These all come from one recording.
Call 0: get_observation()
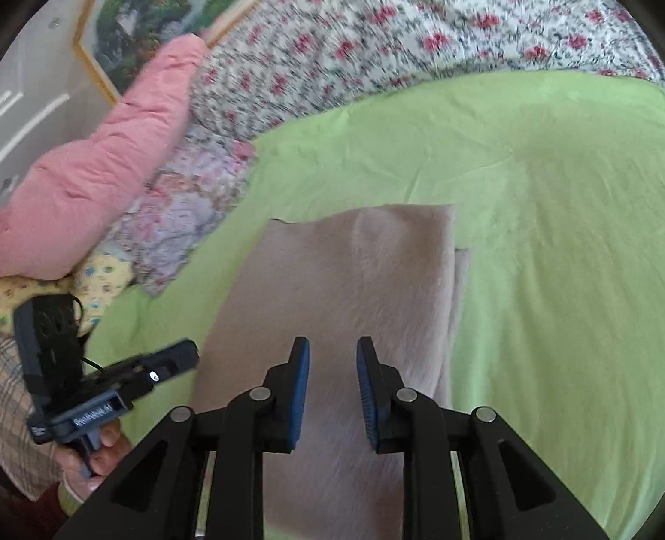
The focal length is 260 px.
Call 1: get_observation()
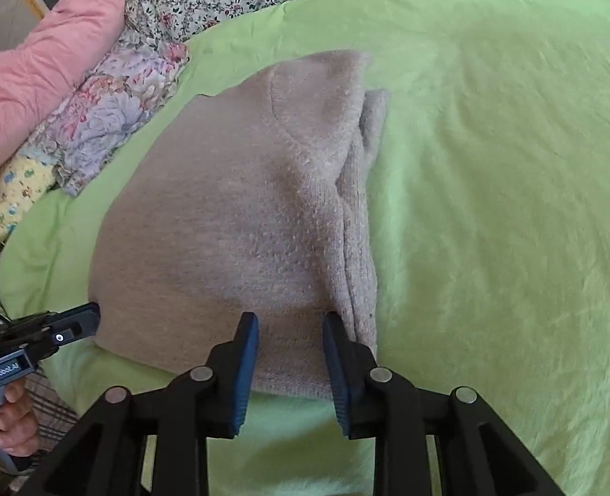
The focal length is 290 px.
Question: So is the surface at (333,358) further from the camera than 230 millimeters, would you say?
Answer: Nope.

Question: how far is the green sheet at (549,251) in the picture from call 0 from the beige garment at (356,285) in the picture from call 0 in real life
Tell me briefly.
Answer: Straight line: 192 millimeters.

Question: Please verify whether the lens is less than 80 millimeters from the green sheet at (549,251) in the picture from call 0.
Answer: Nope.

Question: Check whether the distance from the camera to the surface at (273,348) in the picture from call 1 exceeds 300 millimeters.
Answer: Nope.

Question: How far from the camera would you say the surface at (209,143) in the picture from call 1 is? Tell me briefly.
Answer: Close to 187 millimeters.

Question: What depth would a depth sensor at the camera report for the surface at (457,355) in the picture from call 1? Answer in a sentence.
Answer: It's about 106 millimeters away.

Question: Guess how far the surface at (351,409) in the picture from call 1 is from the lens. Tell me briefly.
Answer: Roughly 69 millimeters.

